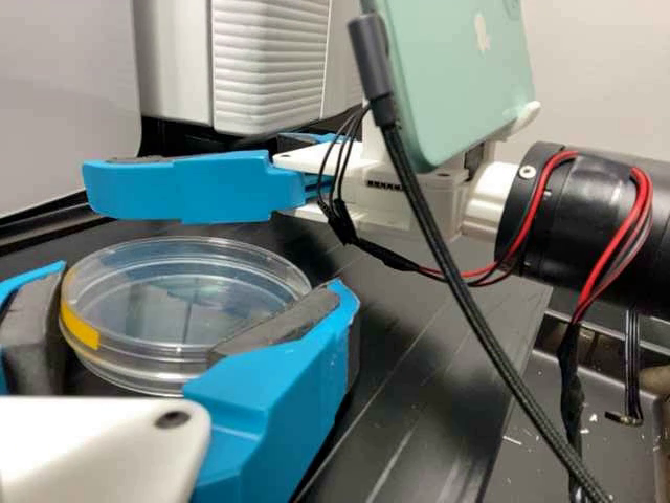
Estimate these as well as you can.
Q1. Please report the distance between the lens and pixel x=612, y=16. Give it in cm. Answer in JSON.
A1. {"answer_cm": 50.8}

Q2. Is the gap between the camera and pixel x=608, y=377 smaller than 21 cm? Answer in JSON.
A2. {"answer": false}

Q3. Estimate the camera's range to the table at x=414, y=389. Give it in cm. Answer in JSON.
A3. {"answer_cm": 18.9}

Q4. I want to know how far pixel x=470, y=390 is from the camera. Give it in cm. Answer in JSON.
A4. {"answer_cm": 19.2}

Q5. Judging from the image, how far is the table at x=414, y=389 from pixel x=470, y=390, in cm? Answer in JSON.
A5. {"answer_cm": 2.4}

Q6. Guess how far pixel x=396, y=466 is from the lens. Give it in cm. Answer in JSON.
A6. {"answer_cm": 15.5}

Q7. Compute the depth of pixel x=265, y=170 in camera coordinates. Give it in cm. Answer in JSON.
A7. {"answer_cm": 22.3}

